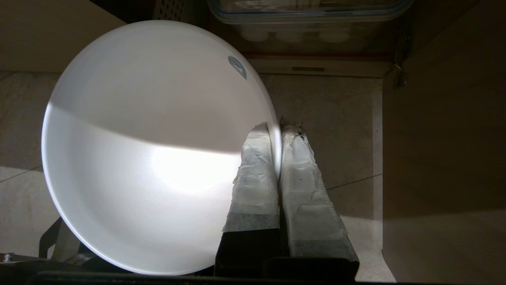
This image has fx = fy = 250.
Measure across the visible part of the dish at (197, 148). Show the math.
True size ≈ 11.7 cm
Opposite edges: (41, 148), (282, 148)
Size in the image = 282 - 41 = 241 px
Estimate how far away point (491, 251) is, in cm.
23.0
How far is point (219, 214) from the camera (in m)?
0.149
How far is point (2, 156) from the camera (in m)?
0.893
